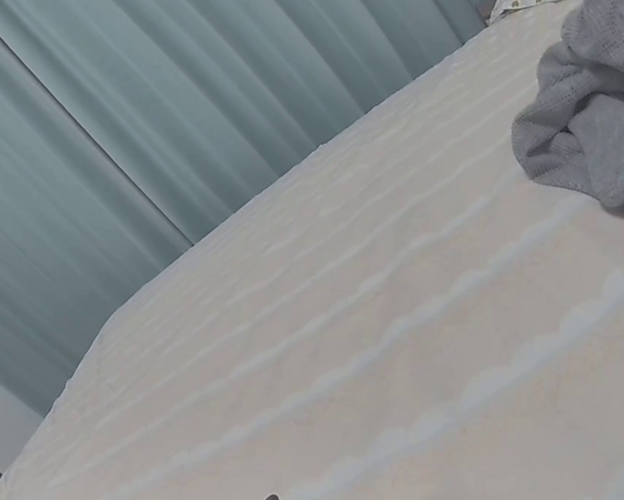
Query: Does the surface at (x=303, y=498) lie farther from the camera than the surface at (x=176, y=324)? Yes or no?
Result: no
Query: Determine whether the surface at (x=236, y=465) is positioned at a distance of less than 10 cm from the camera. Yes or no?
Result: no
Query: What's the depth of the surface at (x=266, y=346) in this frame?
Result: 33.1 cm
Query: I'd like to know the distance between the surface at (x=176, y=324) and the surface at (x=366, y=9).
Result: 115.0 cm
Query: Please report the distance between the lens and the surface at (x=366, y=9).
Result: 116.7 cm
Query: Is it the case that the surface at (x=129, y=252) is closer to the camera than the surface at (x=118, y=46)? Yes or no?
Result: no
